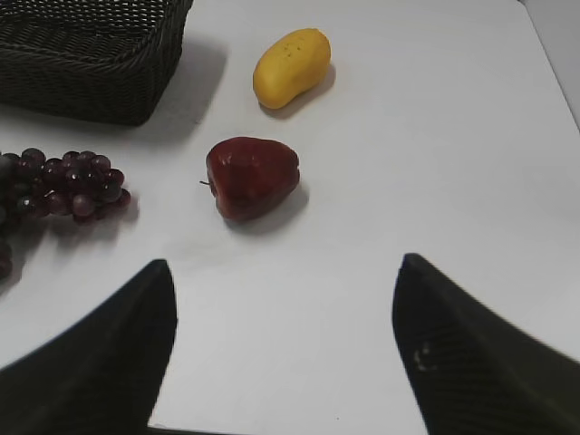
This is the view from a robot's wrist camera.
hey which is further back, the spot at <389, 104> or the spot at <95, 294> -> The spot at <389, 104>
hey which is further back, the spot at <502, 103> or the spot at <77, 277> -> The spot at <502, 103>
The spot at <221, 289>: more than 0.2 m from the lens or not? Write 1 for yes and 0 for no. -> 1
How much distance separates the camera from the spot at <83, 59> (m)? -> 0.397 m
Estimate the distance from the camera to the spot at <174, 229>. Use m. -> 0.401 m
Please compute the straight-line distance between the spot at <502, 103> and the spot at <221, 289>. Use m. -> 0.352 m
